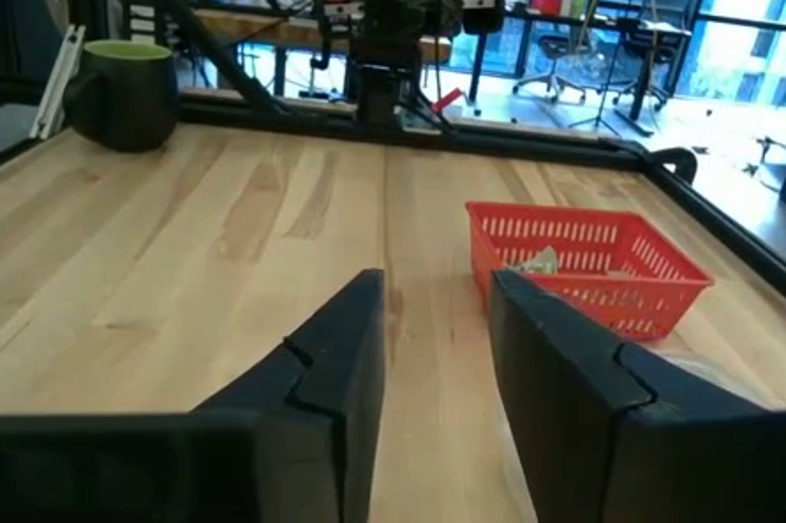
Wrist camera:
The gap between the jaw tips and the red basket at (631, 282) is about 30.1 cm.
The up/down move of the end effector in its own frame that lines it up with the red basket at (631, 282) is 12.3 cm down.
